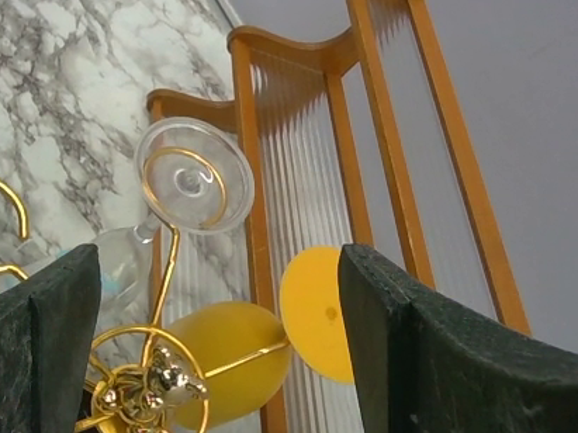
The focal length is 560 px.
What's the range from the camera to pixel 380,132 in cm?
42.2 cm
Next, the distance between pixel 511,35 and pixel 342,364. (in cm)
46.0 cm
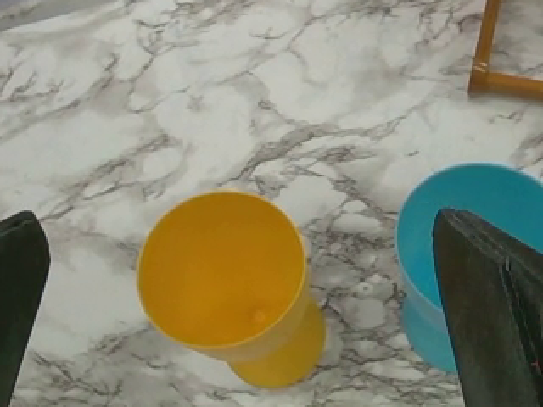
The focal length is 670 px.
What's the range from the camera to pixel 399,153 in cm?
52.0 cm
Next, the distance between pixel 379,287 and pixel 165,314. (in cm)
19.1 cm
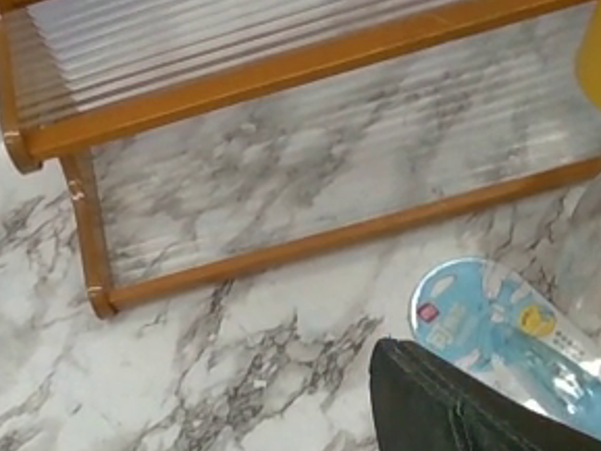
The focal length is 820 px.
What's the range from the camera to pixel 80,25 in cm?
54.0 cm
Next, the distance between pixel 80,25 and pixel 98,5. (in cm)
2.1 cm
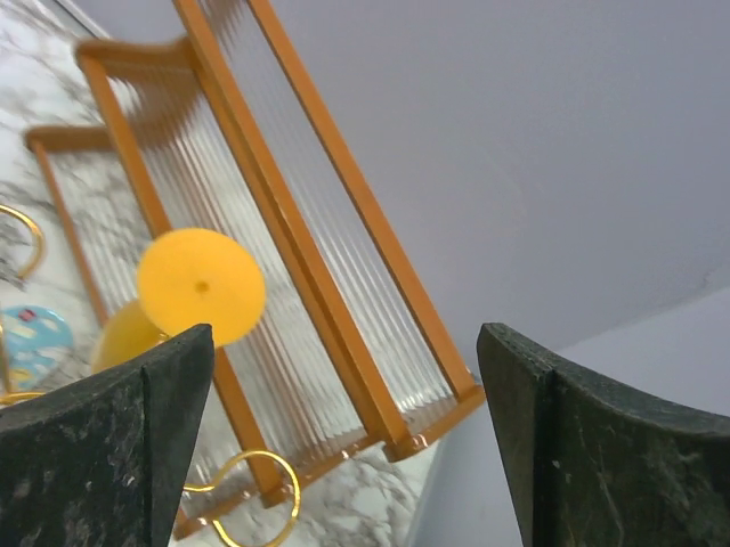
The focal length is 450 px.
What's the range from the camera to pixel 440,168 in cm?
60.8 cm
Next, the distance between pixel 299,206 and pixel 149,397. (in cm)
26.9 cm
